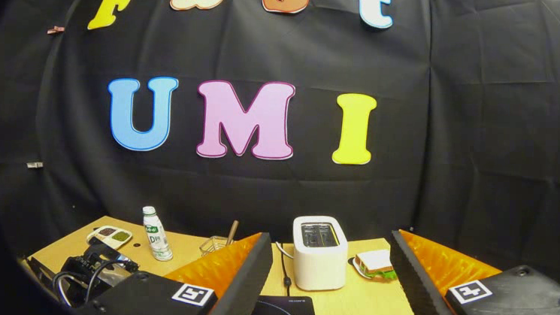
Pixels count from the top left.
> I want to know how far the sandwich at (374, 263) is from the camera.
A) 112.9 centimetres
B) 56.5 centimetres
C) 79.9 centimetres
B)
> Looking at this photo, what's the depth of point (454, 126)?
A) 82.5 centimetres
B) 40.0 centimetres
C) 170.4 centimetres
A)
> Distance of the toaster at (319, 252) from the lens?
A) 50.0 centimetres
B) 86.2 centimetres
A)
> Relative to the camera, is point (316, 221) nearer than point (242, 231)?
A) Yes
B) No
A)
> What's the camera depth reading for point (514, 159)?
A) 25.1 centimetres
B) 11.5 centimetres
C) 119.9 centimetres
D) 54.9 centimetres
D)
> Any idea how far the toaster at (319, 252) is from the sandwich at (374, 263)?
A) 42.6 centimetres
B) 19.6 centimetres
B)
